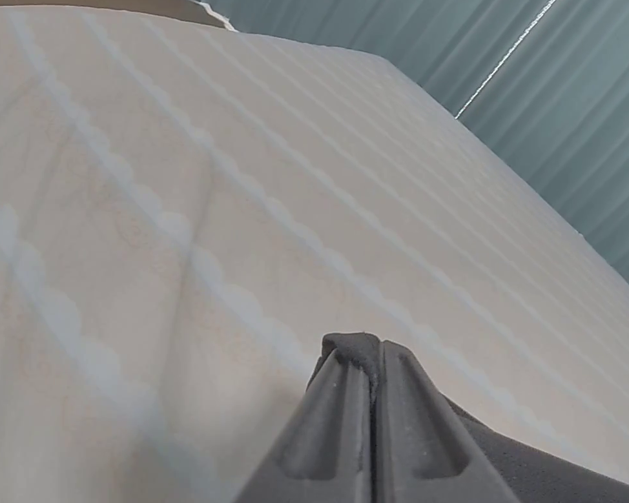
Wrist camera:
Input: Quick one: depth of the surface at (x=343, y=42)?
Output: 128.7 cm.
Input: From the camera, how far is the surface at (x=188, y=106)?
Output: 26.8 cm.
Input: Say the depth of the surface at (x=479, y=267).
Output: 35.8 cm.
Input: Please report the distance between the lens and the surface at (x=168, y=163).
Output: 22.0 cm.
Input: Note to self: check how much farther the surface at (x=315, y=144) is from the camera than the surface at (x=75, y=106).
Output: 14.4 cm.
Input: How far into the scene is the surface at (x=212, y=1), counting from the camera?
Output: 153.8 cm.
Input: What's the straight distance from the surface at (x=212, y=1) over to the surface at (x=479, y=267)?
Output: 198.8 cm.
